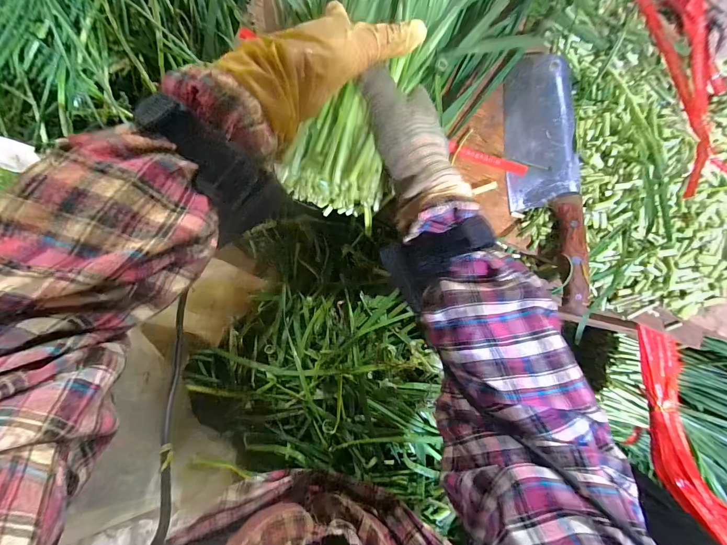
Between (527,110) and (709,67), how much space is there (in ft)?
0.79

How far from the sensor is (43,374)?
0.424ft

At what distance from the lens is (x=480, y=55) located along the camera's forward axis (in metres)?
0.38

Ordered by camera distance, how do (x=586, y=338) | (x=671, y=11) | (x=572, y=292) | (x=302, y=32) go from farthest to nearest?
(x=586, y=338) > (x=671, y=11) > (x=572, y=292) > (x=302, y=32)

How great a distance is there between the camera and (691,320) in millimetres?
408

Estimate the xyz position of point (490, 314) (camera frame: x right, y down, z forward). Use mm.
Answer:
(85, 28, 219)

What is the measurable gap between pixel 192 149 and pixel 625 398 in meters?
0.70

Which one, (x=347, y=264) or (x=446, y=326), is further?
(x=347, y=264)

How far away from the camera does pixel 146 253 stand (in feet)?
0.48

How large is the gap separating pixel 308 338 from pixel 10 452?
30.9 centimetres

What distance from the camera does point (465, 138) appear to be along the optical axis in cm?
37.8

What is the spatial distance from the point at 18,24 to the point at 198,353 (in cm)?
49.8

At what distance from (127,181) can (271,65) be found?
10.3 centimetres

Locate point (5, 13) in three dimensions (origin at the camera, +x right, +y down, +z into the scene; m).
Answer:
(-0.470, -0.339, 0.430)

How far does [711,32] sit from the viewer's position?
1.299 ft

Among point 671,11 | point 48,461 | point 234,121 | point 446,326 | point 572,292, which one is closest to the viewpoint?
point 48,461

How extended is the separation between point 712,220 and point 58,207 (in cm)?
58.8

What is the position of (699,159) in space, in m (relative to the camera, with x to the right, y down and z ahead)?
(0.381, -0.128, 0.372)

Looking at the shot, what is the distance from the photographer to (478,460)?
0.793ft

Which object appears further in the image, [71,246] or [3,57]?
[3,57]

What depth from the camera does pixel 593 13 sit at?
39.4 centimetres

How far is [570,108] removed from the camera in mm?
373

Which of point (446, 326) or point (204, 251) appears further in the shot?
point (446, 326)
